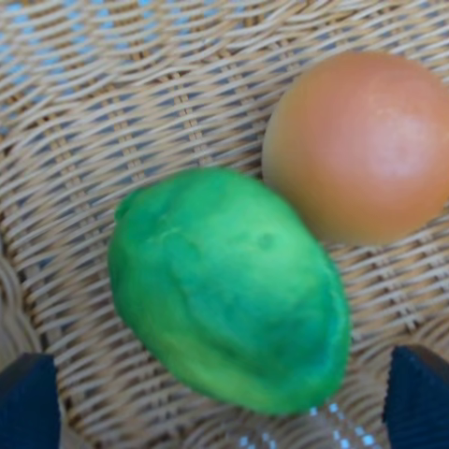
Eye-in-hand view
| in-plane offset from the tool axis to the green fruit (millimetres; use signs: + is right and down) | (+2, -6) |
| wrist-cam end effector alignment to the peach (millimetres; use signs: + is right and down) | (+44, -32) |
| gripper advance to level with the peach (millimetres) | 66 |
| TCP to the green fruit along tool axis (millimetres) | 24 |
